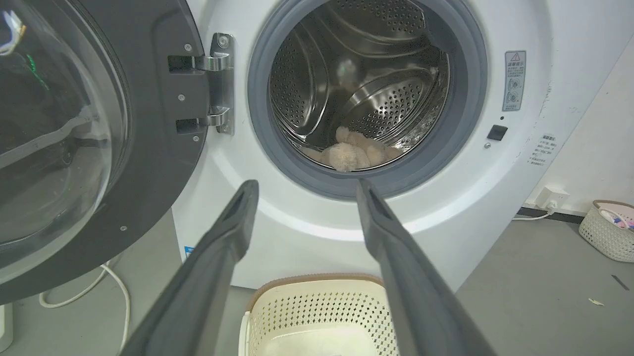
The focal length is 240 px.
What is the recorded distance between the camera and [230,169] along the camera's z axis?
437 mm

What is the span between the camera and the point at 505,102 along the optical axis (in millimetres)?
353

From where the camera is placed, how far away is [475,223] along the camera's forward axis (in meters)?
0.443

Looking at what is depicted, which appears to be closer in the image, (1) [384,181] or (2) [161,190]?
(2) [161,190]

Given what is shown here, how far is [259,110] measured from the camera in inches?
15.13

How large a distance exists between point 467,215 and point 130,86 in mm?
533

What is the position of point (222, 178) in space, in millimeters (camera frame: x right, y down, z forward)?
(-167, -16, 433)

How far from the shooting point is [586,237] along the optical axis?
104.7 centimetres

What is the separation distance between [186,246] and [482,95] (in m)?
0.612

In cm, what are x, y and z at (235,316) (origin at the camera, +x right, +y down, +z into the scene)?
(-18.0, 28.7, 53.6)

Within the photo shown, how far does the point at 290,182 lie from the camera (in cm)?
44.9

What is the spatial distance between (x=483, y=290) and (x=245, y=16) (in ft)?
2.982

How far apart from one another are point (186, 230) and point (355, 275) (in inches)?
14.33

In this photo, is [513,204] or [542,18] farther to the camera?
[513,204]

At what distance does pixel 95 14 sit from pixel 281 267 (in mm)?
482

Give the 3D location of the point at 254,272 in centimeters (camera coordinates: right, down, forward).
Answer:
(-14.0, 19.3, 54.8)

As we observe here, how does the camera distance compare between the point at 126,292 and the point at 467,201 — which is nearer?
the point at 467,201

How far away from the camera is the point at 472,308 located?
2.213 feet

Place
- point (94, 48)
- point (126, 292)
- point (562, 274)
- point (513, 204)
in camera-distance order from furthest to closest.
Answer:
point (562, 274)
point (126, 292)
point (513, 204)
point (94, 48)

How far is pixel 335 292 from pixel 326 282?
0.037 meters

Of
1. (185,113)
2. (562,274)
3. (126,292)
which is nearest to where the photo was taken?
(185,113)

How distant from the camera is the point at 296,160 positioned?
1.487 feet

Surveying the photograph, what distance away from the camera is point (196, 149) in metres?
0.350
